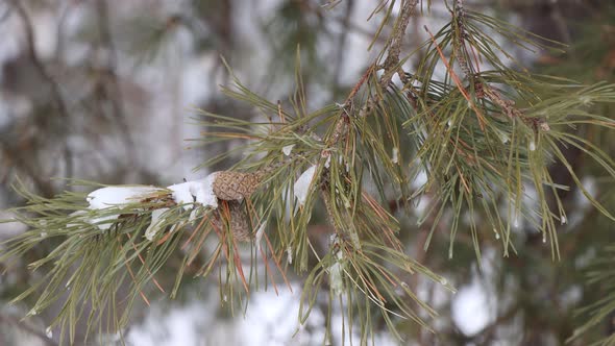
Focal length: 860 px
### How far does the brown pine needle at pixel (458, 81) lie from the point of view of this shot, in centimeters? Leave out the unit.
65.7

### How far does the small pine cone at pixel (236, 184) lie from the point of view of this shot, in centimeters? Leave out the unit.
66.4

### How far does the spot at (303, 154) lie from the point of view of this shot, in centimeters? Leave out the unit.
69.7

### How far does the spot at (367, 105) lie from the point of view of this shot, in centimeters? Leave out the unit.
70.7

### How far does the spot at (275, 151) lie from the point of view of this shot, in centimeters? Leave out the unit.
70.8

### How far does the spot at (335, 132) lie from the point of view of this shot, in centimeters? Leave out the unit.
69.3

